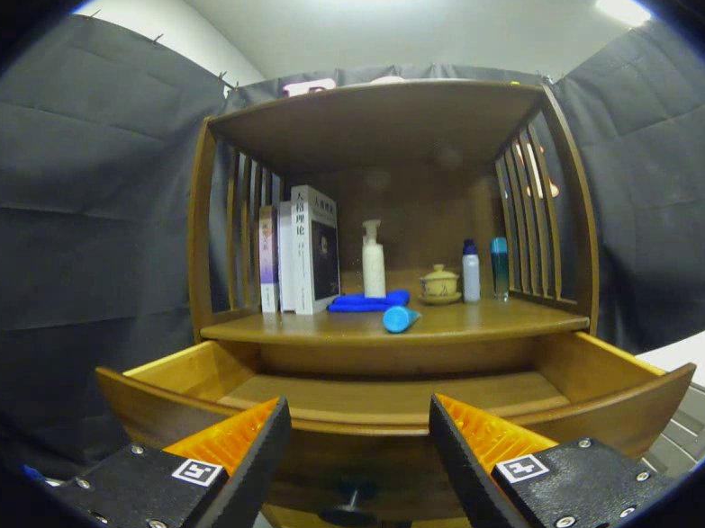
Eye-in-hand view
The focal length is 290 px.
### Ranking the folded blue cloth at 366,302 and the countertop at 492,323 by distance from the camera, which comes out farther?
The folded blue cloth.

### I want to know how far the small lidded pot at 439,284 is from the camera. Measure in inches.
21.9 inches.

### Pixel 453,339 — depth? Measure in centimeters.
31.8 centimeters.

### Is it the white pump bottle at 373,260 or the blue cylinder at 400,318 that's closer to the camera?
The blue cylinder.

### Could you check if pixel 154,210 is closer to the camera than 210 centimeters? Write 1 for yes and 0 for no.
1

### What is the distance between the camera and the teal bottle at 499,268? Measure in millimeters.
569 millimeters.

